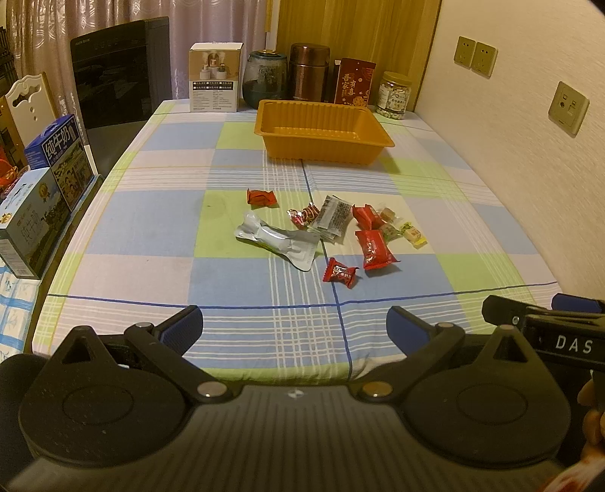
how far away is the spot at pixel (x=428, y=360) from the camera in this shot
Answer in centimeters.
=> 7.0 cm
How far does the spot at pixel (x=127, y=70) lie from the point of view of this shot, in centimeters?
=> 69.9 cm
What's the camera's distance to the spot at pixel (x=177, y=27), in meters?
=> 1.160 m
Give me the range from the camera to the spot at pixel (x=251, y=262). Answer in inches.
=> 14.2 in
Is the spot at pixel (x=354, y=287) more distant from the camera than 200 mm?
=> Yes
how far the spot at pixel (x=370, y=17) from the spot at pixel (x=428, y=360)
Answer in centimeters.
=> 92.5 cm
